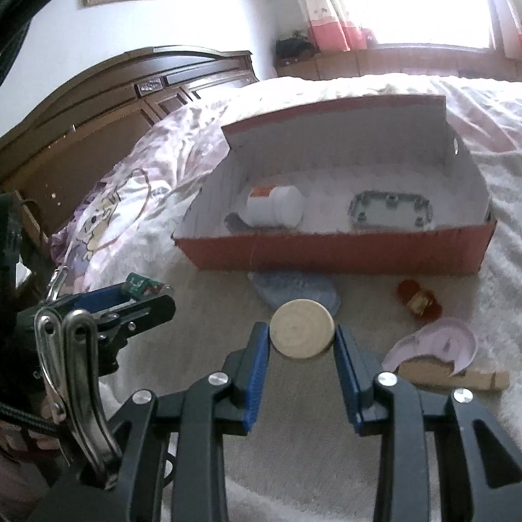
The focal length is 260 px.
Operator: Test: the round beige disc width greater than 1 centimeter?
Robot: yes
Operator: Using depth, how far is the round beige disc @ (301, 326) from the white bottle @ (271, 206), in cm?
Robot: roughly 14.2 centimeters
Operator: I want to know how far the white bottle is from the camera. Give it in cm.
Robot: roughly 23.0 centimeters
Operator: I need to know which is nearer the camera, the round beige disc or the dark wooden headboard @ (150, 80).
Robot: the round beige disc
